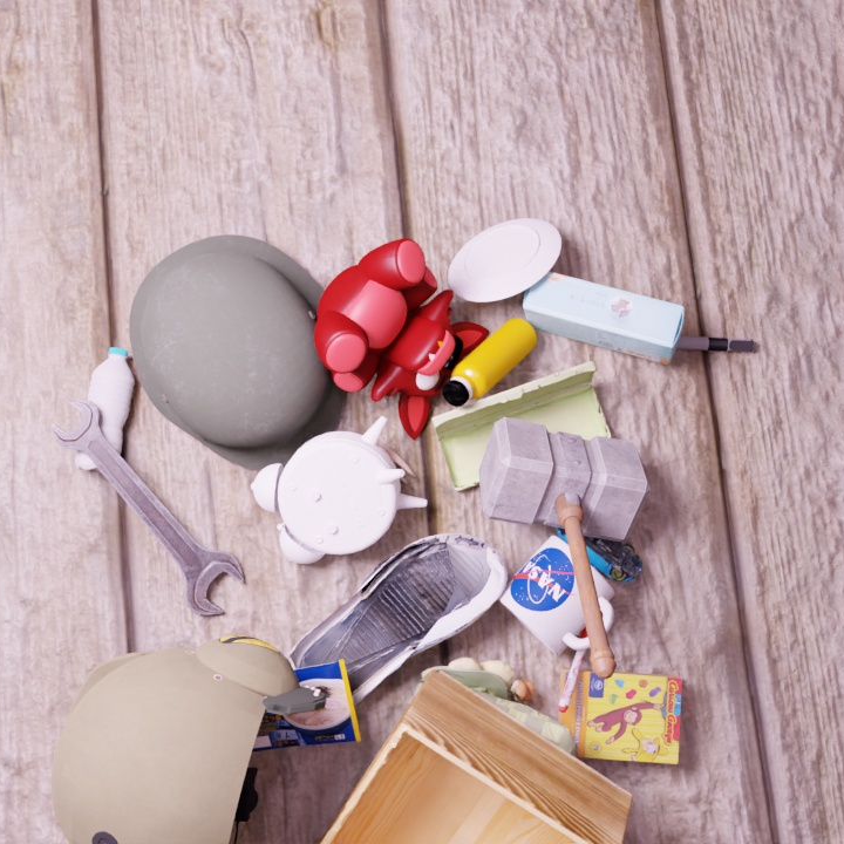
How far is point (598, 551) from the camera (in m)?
1.162
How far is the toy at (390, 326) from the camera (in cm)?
114.1
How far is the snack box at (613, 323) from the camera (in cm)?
119.1
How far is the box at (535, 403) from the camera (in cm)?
117.6
